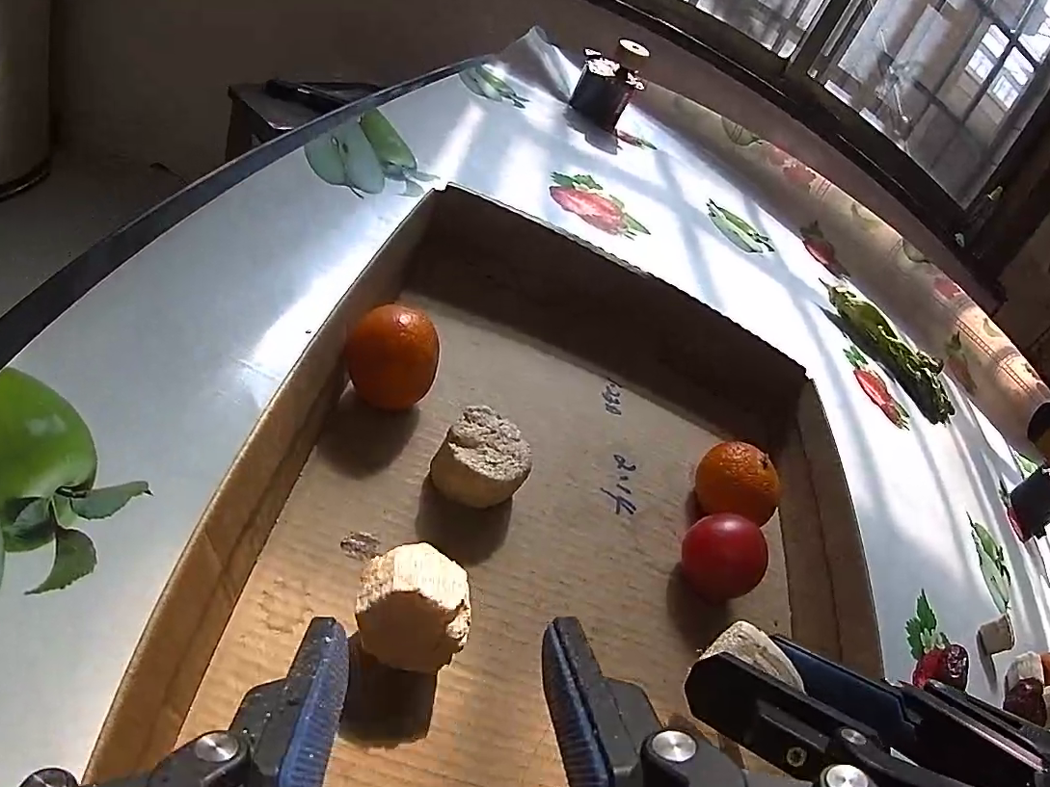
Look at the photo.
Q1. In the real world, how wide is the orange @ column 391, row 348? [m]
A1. 0.029 metres.

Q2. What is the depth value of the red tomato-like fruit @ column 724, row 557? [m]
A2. 0.175 metres.

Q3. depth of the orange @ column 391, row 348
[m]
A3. 0.174 metres.

